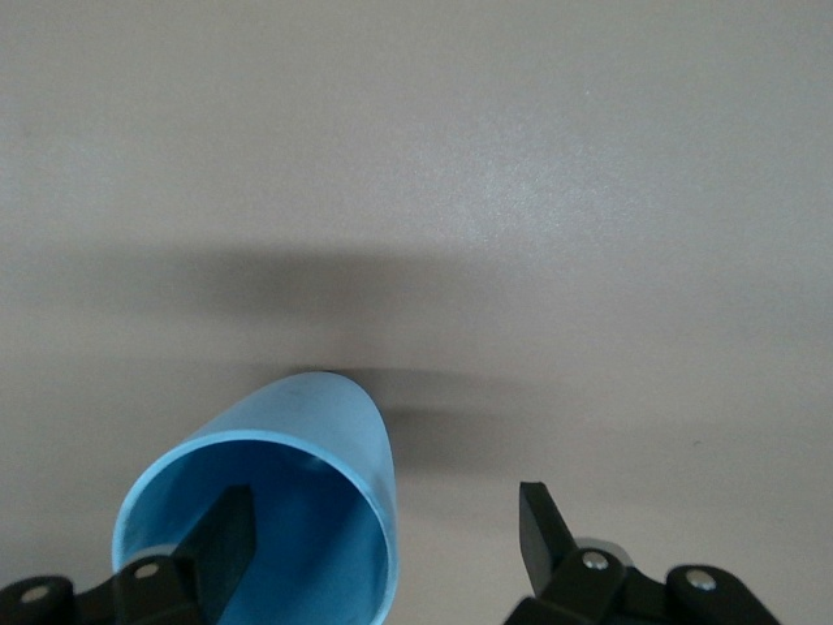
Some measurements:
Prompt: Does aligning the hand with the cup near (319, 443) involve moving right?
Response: no

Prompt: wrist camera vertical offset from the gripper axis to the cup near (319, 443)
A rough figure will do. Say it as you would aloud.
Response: three centimetres up

